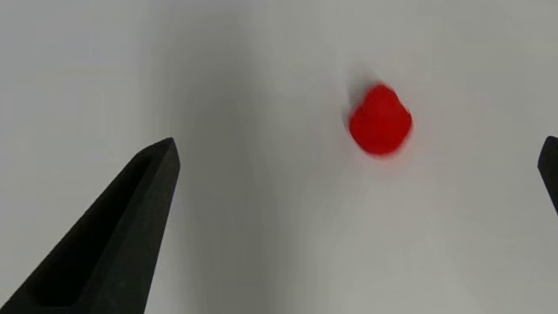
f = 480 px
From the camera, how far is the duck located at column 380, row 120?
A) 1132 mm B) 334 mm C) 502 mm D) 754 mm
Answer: B
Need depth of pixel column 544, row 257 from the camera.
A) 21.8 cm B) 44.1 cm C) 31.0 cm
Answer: C
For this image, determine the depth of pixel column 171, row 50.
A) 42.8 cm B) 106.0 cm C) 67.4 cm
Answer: A
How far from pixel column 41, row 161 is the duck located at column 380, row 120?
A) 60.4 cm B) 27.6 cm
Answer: B
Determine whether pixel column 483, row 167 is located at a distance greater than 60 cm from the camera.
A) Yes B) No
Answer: B
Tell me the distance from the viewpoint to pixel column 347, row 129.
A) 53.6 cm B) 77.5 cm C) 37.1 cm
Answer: C
